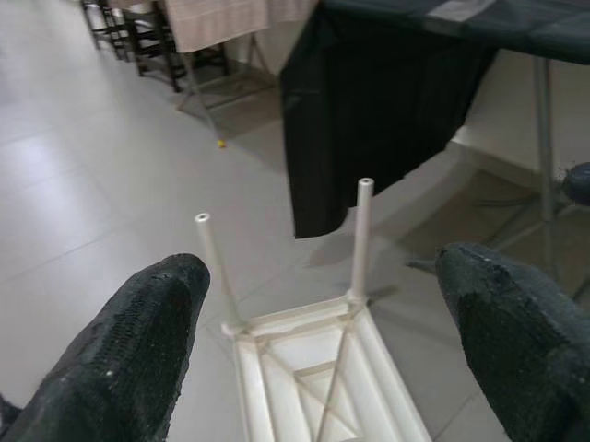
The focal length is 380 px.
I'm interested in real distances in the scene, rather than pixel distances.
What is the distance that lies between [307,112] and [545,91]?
0.441 meters

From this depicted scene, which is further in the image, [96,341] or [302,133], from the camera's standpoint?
[302,133]

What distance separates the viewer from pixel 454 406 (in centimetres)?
81.1

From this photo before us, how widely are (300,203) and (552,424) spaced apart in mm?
899

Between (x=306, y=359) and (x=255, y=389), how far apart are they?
132 millimetres

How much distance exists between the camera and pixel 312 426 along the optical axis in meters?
0.767

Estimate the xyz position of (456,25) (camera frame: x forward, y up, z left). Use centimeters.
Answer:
(49.7, 26.5, -20.6)

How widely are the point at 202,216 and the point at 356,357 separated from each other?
0.482 m

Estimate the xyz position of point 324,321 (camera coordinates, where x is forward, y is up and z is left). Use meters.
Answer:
(0.943, -0.244, -0.057)

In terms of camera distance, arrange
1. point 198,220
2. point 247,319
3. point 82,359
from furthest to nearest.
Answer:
point 247,319
point 198,220
point 82,359

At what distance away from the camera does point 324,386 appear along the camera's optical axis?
2.721ft

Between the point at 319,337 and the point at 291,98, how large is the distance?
0.563 m

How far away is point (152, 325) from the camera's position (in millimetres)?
70

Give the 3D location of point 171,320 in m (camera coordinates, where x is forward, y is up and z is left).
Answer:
(0.077, -0.020, 0.027)

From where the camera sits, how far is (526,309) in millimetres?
68

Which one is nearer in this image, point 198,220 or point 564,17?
point 564,17

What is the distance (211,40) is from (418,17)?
936 mm

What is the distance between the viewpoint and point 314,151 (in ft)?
2.805

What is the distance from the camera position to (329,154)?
85.5 cm

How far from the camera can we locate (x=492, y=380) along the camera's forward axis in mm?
77

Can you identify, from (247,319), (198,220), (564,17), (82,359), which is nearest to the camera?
(82,359)

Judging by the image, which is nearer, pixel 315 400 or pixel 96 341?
pixel 96 341

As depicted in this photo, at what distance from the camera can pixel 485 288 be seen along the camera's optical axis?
0.079 meters
